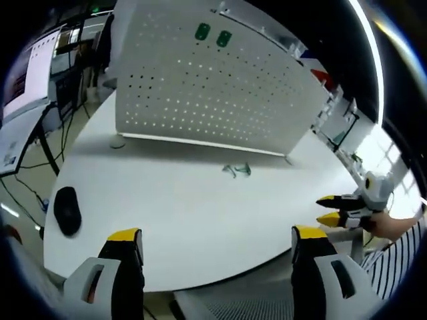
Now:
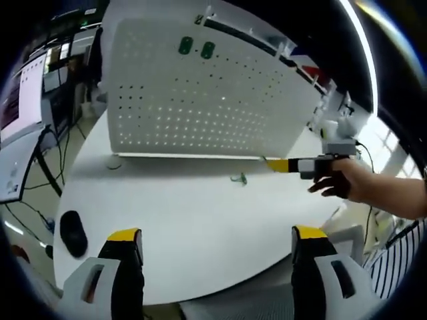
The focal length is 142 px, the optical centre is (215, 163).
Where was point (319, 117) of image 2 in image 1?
[323, 121]
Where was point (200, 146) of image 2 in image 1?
[206, 133]
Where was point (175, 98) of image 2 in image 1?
[187, 81]
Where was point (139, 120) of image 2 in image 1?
[147, 100]
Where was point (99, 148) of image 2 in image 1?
[103, 127]
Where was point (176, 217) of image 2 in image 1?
[177, 201]
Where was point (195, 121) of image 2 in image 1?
[204, 106]
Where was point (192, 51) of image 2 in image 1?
[208, 37]
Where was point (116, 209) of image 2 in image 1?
[115, 188]
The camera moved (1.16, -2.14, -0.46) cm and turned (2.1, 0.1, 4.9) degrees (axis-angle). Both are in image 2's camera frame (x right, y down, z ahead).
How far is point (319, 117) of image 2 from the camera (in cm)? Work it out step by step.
Same point in image 1: (323, 121)
Lens distortion: too large to triangulate
Estimated depth ≈ 338.0 cm
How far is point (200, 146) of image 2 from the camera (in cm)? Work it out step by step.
Same point in image 1: (206, 133)
Lens distortion: small
Without the rotation = (206, 133) rotated by (-2.1, -0.1, -4.9) degrees = (204, 139)
Shift in y = 139 − 146 = -7 px, too small to triangulate
Estimated depth ≈ 43.5 cm
